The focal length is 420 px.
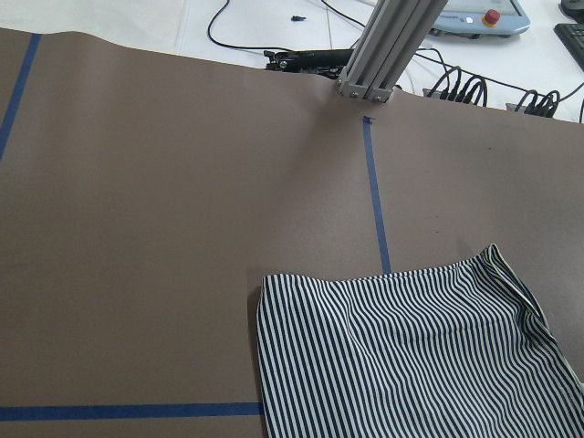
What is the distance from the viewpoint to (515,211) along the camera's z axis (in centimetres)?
54.7

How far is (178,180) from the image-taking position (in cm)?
44.6

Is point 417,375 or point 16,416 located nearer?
point 16,416

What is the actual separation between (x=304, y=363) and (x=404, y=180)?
0.259 m

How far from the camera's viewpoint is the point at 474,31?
2.763 feet

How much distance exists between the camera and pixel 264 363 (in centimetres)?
38.3

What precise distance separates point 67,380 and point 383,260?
320 mm

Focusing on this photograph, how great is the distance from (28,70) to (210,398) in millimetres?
396

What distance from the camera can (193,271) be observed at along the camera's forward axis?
40.7cm

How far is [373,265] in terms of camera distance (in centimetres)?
45.9

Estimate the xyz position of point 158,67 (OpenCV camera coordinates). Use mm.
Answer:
(-160, -183, 506)

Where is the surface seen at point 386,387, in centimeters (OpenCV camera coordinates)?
(8.8, 15.6, 39.6)

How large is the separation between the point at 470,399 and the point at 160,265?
12.87 inches

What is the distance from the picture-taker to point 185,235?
421 mm

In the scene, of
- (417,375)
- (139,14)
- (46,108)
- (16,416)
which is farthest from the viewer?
(139,14)

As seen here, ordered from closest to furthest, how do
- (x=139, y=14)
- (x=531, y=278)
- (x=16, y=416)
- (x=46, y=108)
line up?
(x=16, y=416) → (x=46, y=108) → (x=531, y=278) → (x=139, y=14)

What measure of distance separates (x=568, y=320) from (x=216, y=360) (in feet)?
1.330

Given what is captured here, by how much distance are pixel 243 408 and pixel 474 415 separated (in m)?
0.223

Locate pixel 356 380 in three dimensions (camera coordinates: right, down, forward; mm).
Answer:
(59, 147, 389)

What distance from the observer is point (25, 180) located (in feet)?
1.331

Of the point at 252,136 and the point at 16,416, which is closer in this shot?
the point at 16,416

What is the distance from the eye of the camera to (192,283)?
0.402m

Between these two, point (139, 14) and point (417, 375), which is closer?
point (417, 375)
